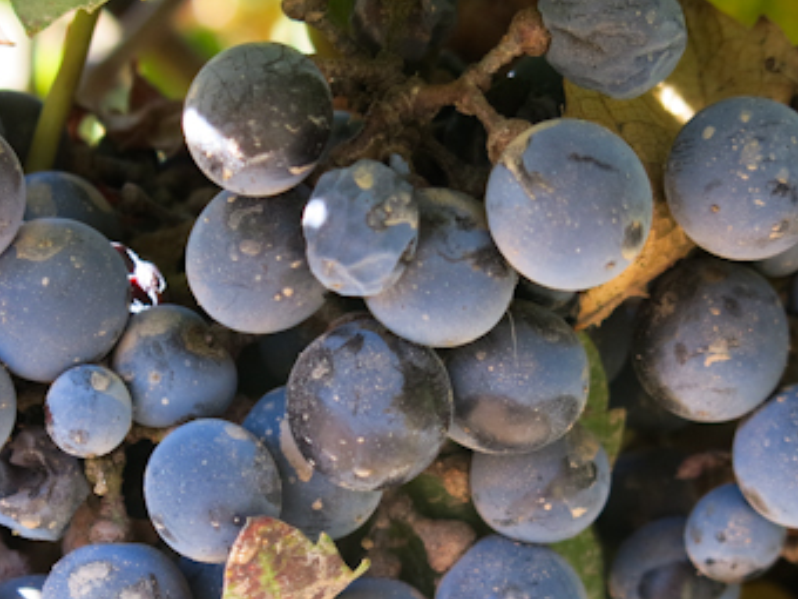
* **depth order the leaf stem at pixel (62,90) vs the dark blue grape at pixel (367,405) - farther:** The leaf stem.
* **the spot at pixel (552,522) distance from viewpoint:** 0.148 m.
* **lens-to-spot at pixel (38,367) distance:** 0.142 m.
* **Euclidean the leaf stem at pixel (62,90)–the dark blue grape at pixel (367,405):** 0.056 m.
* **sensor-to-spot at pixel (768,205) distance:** 0.136 m.
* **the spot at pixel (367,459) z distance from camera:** 0.133 m.
